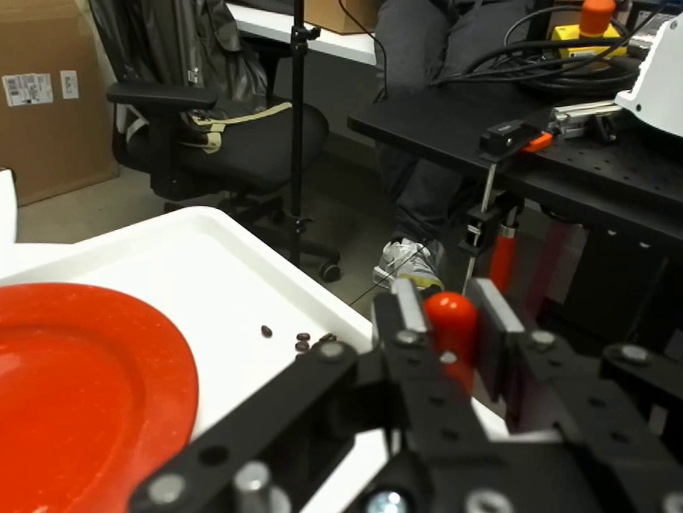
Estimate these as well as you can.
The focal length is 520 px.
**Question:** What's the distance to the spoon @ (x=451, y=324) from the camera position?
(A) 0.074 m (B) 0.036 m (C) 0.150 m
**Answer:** (C) 0.150 m

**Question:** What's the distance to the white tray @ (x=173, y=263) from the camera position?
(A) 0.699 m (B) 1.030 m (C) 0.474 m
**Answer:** (C) 0.474 m

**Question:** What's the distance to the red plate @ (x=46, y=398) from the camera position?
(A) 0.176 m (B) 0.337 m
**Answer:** (B) 0.337 m

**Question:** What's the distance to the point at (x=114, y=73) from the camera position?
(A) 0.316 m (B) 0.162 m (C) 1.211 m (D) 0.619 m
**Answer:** (C) 1.211 m

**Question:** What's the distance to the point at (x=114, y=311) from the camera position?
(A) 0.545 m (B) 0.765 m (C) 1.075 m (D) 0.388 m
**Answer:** (D) 0.388 m

